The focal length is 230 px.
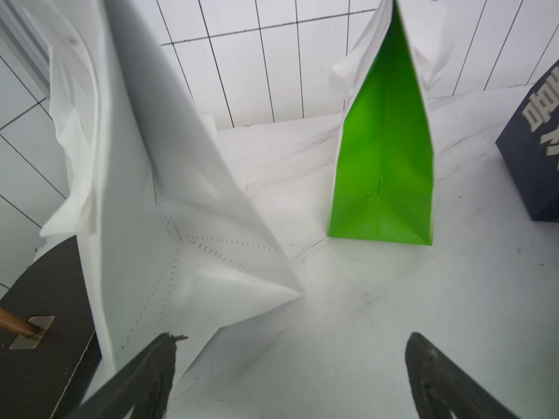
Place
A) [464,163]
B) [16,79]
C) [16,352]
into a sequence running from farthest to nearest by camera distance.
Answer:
[16,79] > [464,163] > [16,352]

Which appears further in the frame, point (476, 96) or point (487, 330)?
point (476, 96)

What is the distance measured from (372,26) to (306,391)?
224 millimetres

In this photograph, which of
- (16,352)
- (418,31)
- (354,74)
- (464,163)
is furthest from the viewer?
(464,163)

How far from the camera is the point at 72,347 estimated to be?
18.6cm

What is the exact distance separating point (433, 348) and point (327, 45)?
1.330 ft

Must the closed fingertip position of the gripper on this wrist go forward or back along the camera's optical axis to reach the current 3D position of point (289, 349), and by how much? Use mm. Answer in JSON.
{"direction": "forward", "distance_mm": 88}

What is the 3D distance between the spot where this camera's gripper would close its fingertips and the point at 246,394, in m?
0.11

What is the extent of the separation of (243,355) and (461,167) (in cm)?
31.5

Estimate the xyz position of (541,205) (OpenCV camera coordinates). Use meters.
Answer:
(0.252, -0.003, 0.222)

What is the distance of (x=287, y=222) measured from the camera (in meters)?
0.26

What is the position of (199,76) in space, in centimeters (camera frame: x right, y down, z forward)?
(-13.1, -20.4, 39.0)

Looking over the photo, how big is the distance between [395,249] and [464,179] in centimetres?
13.7

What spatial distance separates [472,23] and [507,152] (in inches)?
8.48

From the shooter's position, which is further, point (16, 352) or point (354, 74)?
point (16, 352)

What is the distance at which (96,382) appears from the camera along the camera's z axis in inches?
7.23

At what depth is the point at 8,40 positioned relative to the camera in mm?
334

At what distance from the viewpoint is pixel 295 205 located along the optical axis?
0.918ft

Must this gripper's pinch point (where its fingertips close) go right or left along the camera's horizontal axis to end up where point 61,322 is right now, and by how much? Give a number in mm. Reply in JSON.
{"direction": "left", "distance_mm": 185}

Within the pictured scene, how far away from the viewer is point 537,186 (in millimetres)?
230

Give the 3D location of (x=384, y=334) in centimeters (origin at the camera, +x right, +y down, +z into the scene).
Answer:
(8.1, 9.1, 18.1)

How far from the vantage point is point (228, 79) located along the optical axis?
0.40m

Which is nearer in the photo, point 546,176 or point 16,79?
point 546,176

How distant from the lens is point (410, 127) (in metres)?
0.15

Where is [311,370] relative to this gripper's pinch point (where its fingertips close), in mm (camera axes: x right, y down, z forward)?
(21, 60, 77)

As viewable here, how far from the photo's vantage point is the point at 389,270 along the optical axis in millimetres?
214

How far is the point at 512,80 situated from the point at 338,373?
552mm
